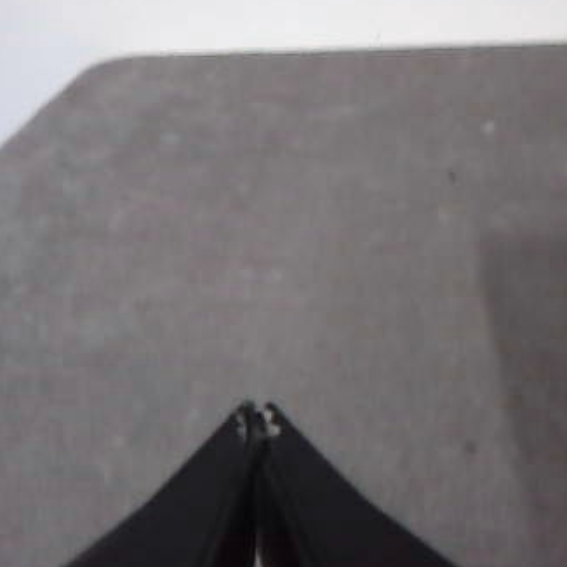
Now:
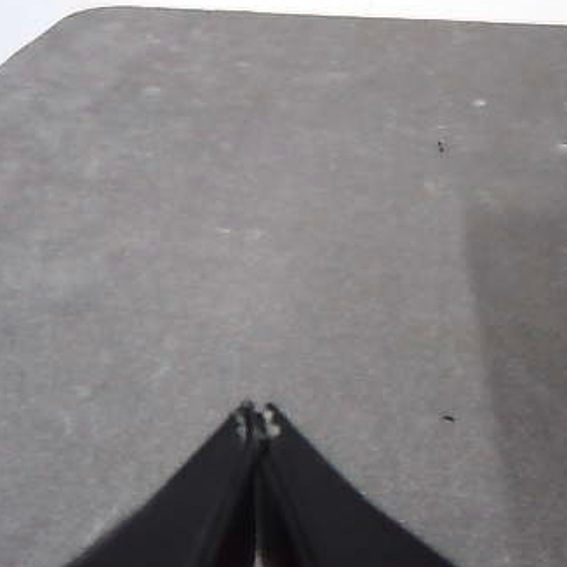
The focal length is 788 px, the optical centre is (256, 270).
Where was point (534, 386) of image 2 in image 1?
[553, 411]
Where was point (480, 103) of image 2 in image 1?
[490, 128]
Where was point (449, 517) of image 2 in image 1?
[474, 545]
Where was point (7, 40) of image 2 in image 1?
[30, 97]
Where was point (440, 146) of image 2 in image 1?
[452, 175]
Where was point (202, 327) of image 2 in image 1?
[229, 371]
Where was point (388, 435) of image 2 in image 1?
[412, 467]
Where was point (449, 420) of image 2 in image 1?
[471, 447]
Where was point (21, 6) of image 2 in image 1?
[41, 63]
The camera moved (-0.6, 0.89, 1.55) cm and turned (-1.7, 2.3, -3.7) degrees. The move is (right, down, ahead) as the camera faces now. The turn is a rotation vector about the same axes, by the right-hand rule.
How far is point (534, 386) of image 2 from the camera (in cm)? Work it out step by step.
Same point in image 1: (553, 411)
Lens distortion: small
Corrected for the turn = (553, 411) rotated by (1.7, -2.3, 3.7) degrees = (507, 403)
Parallax in x = 507 - 534 = -27 px
Pixels from centre = 507 - 256 = 251 px
Depth = (focal length * move right - pixels from centre * move ahead) / parallax = (788 * (-0.6) - 251 * 1.55) / (-27) = (-472.8 - 389.05) / (-27) = -861.85 / (-27) = 31.9 cm
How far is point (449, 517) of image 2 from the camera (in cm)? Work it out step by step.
Same point in image 1: (474, 545)
Lens distortion: small
Corrected for the turn = (474, 545) rotated by (1.7, -2.3, 3.7) degrees = (421, 529)
Parallax in x = 421 - 449 = -28 px
Pixels from centre = 421 - 256 = 165 px
Depth = (focal length * move right - pixels from centre * move ahead) / parallax = (788 * (-0.6) - 165 * 1.55) / (-28) = (-472.8 - 255.75) / (-28) = -728.55 / (-28) = 26.0 cm
